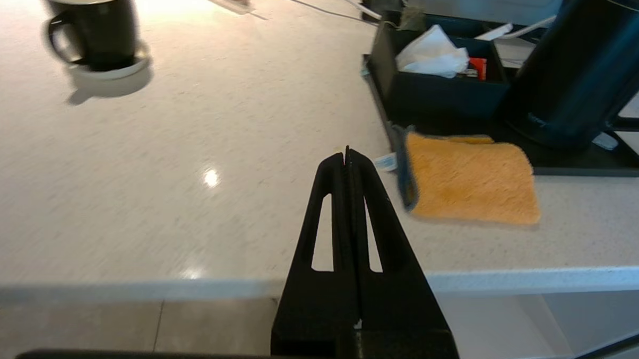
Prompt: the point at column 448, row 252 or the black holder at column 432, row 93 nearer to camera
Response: The point at column 448, row 252.

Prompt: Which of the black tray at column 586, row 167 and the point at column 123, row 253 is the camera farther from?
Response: The black tray at column 586, row 167.

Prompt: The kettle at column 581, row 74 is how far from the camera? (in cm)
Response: 40.8 centimetres.

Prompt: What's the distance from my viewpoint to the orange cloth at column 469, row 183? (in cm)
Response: 37.7 centimetres.

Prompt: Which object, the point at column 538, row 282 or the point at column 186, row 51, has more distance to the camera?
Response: The point at column 186, row 51.

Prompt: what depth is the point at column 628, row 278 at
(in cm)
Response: 36.4 centimetres.

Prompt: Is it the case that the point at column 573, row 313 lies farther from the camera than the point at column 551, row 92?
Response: Yes.

